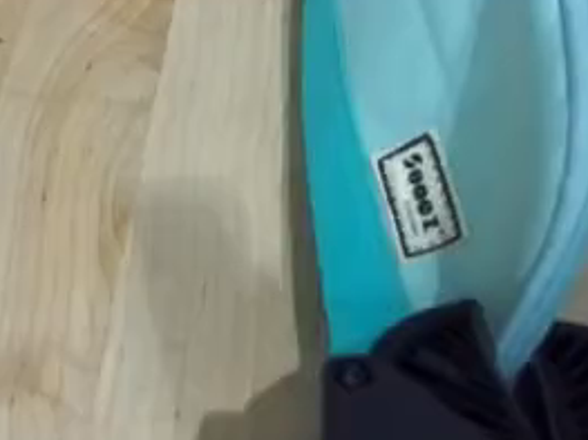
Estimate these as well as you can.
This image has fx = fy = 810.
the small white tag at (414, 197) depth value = 8.2 inches
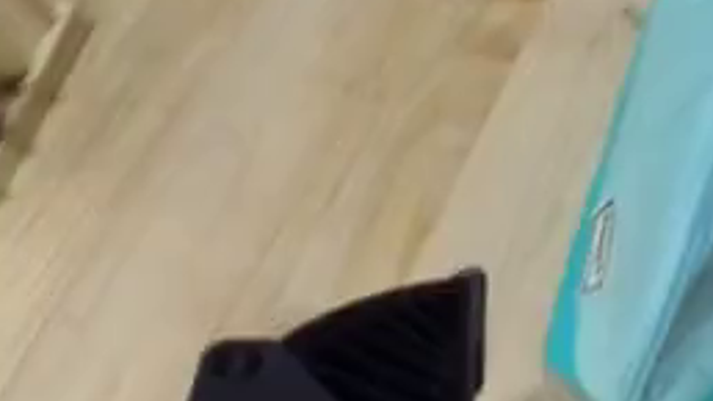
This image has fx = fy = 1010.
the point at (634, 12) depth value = 17.1 inches
